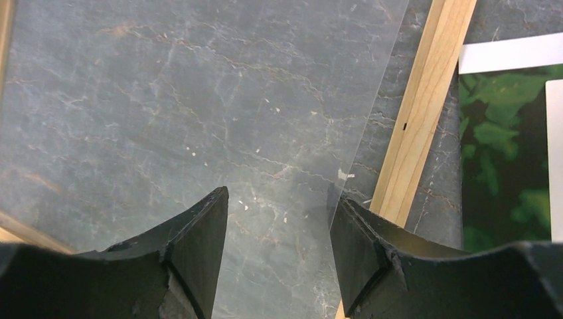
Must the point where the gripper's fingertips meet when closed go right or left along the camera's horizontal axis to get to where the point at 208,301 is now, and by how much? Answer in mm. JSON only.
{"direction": "left", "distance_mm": 26}

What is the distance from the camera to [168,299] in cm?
7.0

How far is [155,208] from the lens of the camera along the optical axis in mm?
242

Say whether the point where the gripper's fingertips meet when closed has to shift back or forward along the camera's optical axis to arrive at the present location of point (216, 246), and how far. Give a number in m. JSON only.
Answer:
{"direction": "back", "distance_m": 0.030}

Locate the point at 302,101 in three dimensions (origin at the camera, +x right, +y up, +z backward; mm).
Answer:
(15, 41, -198)

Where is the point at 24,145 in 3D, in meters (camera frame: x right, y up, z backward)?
(-0.267, 0.015, -0.298)

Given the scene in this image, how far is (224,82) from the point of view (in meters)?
0.218

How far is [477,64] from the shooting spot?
160 millimetres

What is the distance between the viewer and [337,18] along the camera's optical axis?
0.620 ft

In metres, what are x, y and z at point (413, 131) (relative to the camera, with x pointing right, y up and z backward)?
(0.075, 0.016, -0.161)

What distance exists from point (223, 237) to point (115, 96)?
0.640ft

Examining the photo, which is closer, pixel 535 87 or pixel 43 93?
pixel 535 87

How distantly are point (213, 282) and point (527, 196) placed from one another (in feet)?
0.554

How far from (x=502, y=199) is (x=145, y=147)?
25.6 cm

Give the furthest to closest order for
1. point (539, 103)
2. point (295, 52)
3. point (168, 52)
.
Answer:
1. point (168, 52)
2. point (295, 52)
3. point (539, 103)

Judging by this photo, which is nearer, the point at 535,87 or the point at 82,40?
the point at 535,87

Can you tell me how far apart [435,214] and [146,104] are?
23.4 centimetres

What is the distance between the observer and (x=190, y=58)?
8.98 inches

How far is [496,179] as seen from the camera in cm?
15.9

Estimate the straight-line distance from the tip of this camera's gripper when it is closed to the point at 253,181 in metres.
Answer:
0.064

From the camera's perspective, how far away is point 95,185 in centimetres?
26.5

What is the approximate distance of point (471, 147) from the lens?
0.163 metres

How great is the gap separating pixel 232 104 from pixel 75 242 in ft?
0.689

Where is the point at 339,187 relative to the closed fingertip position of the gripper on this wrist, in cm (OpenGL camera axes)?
(4.1, -0.1, -4.1)

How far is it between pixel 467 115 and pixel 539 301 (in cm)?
15.9

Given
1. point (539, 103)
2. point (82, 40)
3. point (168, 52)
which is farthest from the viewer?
point (82, 40)
